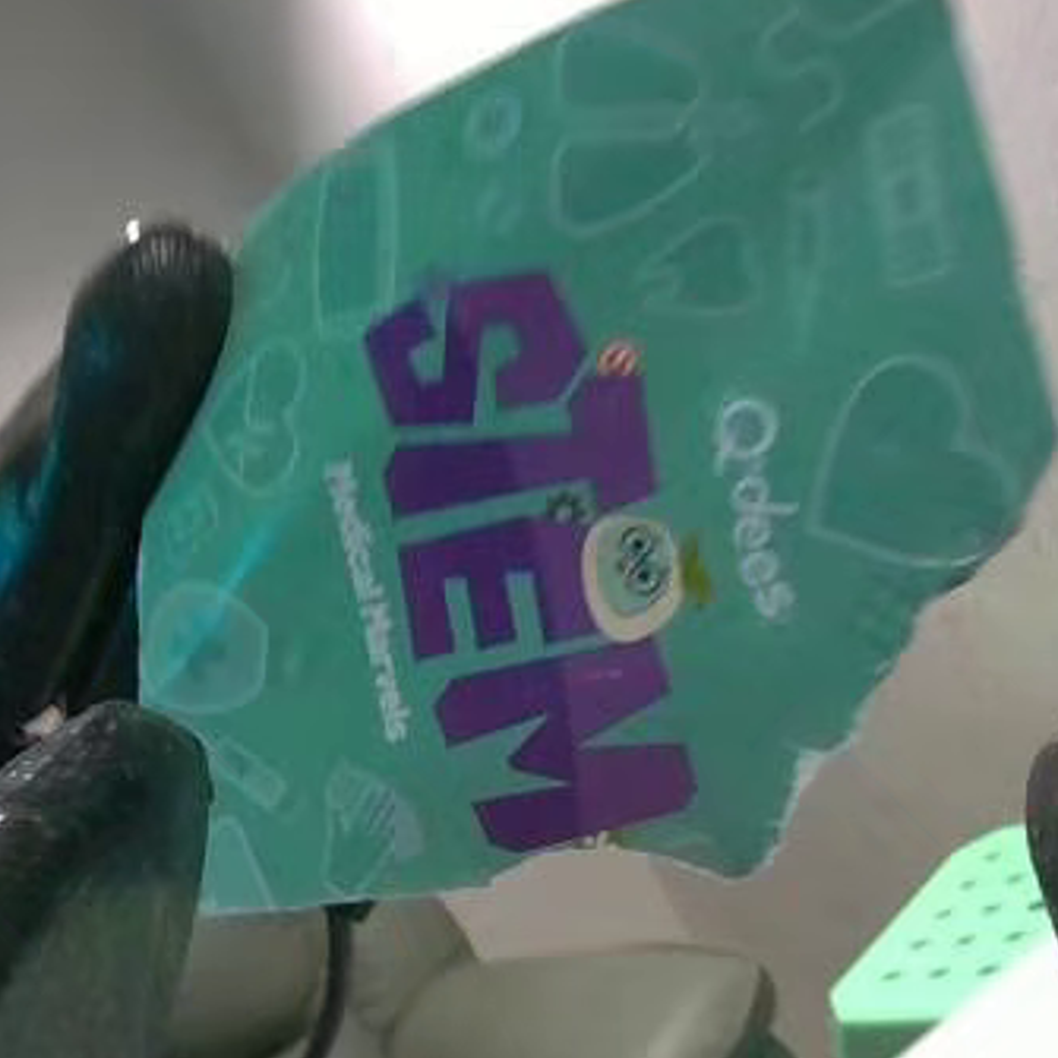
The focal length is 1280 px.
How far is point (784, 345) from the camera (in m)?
0.10
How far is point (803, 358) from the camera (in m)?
0.10
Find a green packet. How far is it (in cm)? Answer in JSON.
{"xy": [626, 390], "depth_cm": 11.1}
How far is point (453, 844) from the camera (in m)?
0.12
